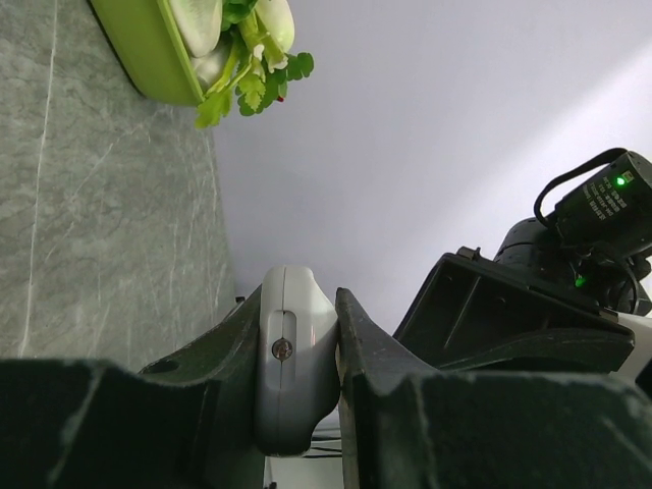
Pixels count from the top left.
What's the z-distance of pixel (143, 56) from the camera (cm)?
39.2 cm.

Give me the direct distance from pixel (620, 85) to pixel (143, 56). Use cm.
79.3 cm.

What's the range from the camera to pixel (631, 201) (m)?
0.228 m.

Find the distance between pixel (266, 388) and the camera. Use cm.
9.4 cm.

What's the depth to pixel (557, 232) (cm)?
28.4 cm.

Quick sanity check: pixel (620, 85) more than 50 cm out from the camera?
Yes.

